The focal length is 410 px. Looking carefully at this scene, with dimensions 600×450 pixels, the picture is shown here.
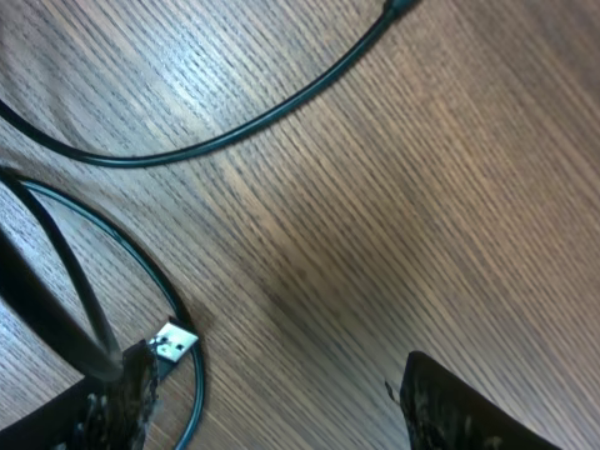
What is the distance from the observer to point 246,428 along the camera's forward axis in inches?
5.73

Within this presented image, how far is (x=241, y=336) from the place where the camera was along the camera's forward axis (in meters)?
0.141

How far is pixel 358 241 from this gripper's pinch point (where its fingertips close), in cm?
5.9

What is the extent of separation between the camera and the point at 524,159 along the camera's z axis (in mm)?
144

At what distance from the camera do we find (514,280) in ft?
0.488

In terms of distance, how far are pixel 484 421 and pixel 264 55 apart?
11.5 cm

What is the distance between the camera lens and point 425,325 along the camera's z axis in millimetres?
148

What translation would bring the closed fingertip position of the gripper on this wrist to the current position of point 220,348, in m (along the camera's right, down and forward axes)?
(-0.023, 0.009, 0.046)

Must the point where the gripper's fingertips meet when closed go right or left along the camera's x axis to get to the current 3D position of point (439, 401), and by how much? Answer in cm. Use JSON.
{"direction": "right", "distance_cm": 3.1}

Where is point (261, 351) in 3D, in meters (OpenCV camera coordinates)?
(-0.014, 0.045, 0.142)

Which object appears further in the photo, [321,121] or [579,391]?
[579,391]

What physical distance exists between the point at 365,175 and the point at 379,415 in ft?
0.289

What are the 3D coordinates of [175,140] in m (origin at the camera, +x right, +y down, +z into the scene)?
(-0.041, -0.027, 0.130)

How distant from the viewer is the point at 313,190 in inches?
5.41

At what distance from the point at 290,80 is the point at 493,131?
72 millimetres

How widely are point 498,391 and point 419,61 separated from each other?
12.3 centimetres

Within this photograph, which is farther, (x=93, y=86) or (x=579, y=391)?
(x=579, y=391)

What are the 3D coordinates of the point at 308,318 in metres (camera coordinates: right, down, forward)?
(0.003, 0.033, 0.143)

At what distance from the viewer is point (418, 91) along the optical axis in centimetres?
13.7

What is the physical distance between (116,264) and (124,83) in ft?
0.193

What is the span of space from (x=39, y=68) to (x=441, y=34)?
13.0 centimetres

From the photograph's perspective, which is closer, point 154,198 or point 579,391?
point 154,198

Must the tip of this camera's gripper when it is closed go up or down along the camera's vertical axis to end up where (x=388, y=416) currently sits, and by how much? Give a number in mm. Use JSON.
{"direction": "down", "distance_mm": 37}

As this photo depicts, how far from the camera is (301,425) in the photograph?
14.8 cm

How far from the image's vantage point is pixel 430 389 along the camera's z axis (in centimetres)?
8.2
